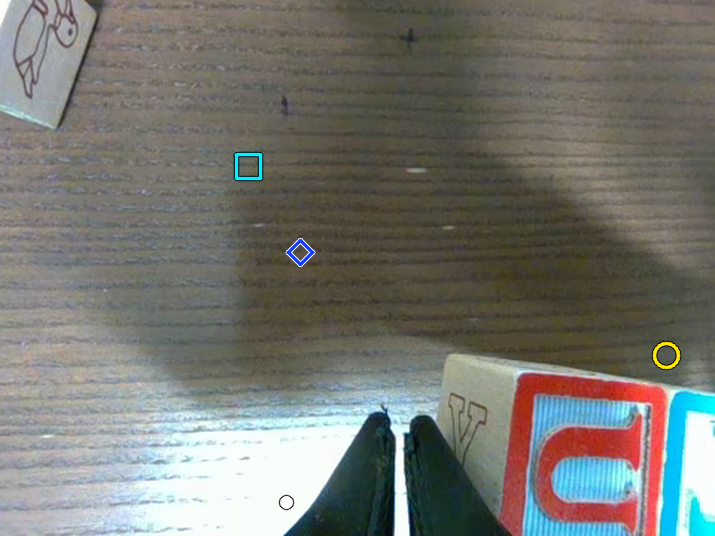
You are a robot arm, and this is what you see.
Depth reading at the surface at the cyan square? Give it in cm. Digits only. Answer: 12.7
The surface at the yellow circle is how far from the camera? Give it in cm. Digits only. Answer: 13.7
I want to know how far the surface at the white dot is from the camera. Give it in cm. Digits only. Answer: 13.1
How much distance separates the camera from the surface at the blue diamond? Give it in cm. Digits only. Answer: 12.9
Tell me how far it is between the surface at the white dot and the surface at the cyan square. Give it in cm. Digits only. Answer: 9.0
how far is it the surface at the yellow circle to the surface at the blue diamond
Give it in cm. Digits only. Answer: 11.2
